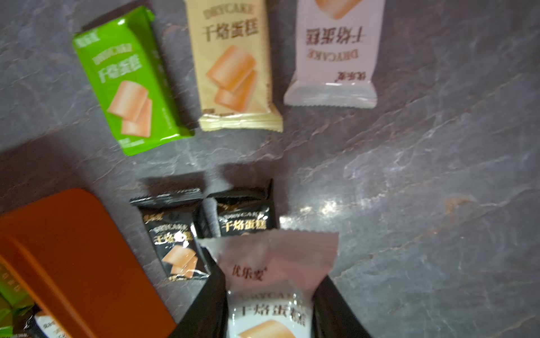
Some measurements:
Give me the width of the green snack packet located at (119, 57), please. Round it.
0.05 m.
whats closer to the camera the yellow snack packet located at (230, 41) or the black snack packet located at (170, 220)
The yellow snack packet.
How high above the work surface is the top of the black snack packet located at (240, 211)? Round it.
0.02 m.
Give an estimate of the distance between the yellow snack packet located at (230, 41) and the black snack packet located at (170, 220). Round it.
0.12 m.
